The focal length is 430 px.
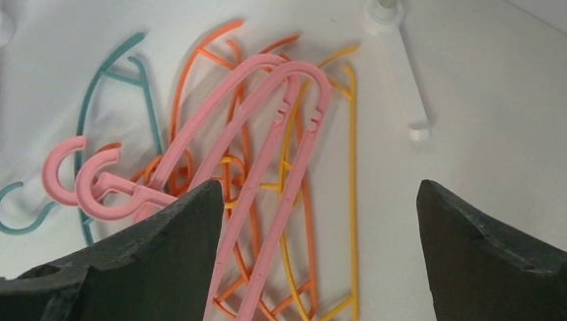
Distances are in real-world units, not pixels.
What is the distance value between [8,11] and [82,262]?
632 millimetres

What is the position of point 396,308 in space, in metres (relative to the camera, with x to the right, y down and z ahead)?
(0.132, 0.172, 0.489)

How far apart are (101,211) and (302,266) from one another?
0.23 metres

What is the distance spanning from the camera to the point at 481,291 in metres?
0.09

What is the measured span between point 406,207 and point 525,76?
26.2 centimetres

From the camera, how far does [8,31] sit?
0.56 metres

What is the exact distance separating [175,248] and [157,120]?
0.47 m

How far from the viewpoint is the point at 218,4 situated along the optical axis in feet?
1.93

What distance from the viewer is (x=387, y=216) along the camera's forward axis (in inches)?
20.32

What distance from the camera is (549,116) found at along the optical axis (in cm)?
54.9

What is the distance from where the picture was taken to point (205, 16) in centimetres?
58.5

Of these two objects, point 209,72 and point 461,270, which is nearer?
point 461,270

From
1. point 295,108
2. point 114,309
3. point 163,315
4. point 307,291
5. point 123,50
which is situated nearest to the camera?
point 114,309

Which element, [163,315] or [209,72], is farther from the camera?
[209,72]

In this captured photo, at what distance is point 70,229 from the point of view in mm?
512

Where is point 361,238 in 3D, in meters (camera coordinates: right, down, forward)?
(0.094, 0.094, 0.509)

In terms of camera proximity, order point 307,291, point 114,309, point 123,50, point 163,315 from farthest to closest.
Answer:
point 123,50 > point 307,291 > point 163,315 > point 114,309

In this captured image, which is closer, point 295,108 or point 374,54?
point 295,108

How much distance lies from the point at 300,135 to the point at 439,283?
16.49 inches

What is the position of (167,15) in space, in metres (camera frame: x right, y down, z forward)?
(-0.157, -0.198, 0.584)

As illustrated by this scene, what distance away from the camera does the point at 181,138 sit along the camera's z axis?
501 mm

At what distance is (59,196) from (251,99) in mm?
232

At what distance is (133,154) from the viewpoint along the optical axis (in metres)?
0.53
